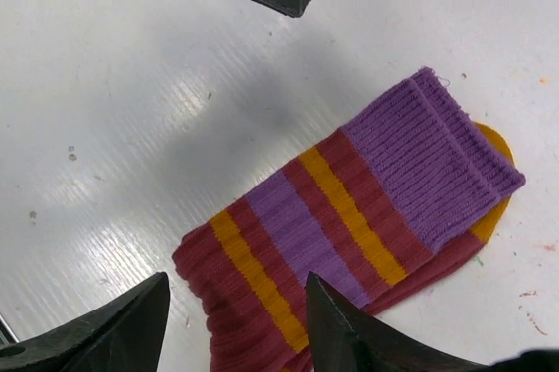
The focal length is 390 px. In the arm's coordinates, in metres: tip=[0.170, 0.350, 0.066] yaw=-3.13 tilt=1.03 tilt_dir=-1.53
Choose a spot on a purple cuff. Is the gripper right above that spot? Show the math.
Purple cuff: pixel (428, 164)
Spot straight below the gripper: (241, 286)
Error right in the picture ≈ 0.088 m
Error up in the picture ≈ 0.058 m
Picture right, in the arm's axes = (cos(yaw), sin(yaw)) = (cos(-3.13), sin(-3.13)) = (-1.000, -0.012)
Picture up, in the arm's axes = (-sin(yaw), cos(yaw)) = (0.012, -1.000)
Move = error right · picture right + error up · picture up = 0.088 · (-1.000, -0.012) + 0.058 · (0.012, -1.000) = (-0.087, -0.059) m
Goal = tip + move = (0.170, 0.350) + (-0.087, -0.059) = (0.083, 0.291) m
Length of the move = √((-0.087)² + (-0.059)²) = 0.105 m
Lined up (within 0.02 m)? 0.105 ≥ 0.02, so no
